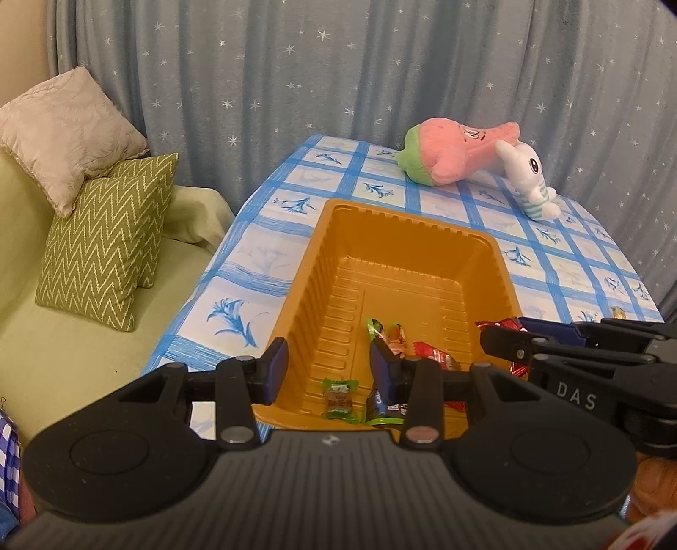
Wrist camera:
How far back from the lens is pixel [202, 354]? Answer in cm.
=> 26.4 cm from the camera.
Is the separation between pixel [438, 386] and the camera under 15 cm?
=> yes
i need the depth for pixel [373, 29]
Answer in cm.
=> 60.3 cm.
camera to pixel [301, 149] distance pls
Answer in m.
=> I'd say 0.655 m.
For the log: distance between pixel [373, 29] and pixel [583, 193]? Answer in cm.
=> About 78.6 cm, straight-line.
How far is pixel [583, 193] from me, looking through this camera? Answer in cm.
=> 73.6 cm from the camera.
